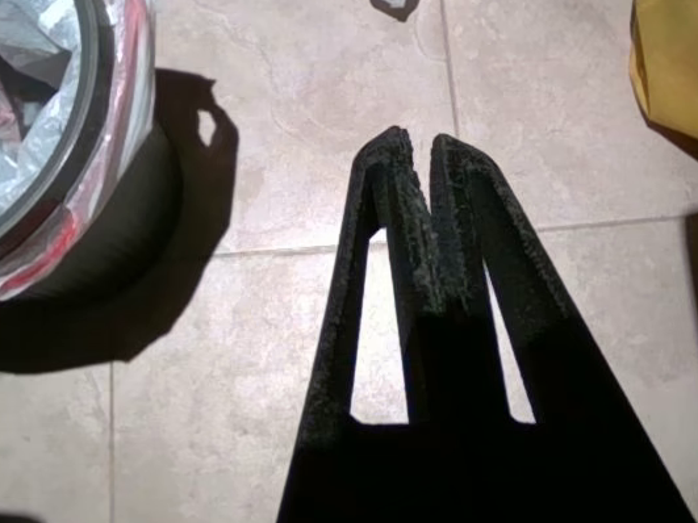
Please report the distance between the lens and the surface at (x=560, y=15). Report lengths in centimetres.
72.2cm
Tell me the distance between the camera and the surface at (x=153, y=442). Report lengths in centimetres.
68.4cm
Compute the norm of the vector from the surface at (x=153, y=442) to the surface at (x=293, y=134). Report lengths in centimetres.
27.4cm
